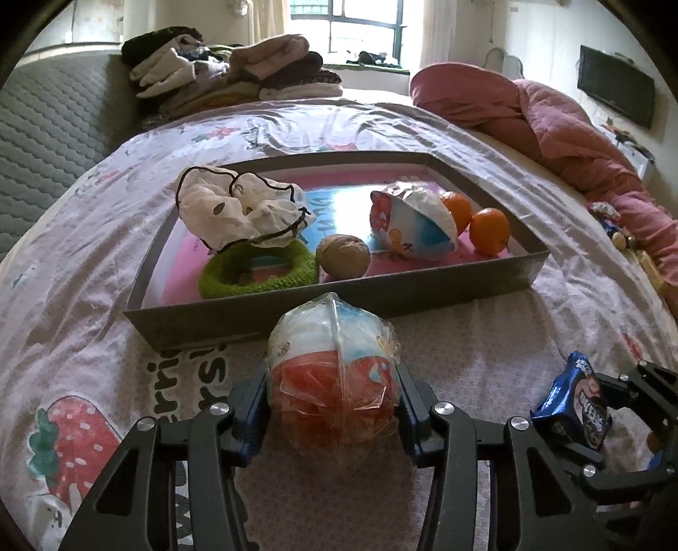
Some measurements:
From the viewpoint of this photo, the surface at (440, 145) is 42.6 cm away.
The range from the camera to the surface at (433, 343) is 14.0 cm.
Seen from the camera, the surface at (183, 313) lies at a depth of 11.8 cm.
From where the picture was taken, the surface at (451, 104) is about 61.4 cm away.
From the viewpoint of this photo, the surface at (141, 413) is 10.3 cm away.
